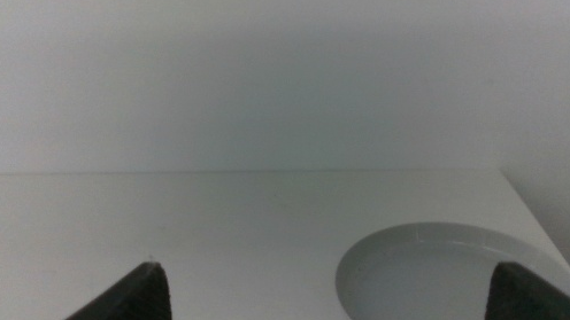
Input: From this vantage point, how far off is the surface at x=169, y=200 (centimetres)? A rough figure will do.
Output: Roughly 57 centimetres.
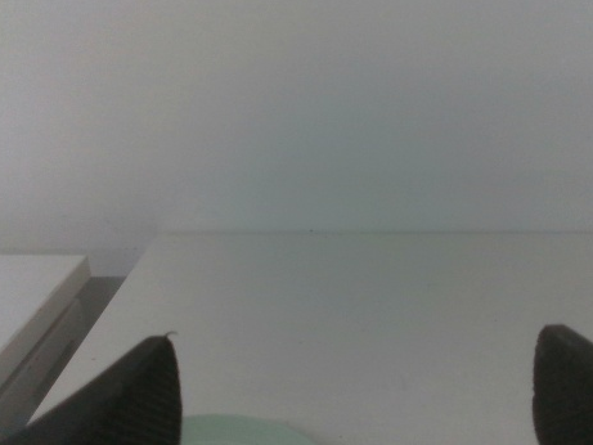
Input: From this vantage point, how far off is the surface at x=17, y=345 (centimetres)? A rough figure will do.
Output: Roughly 50 centimetres.
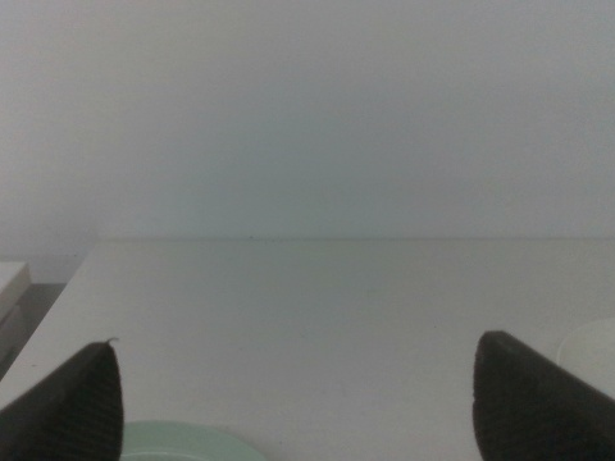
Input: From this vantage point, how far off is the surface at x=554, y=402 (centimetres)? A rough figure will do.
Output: Roughly 9 centimetres.
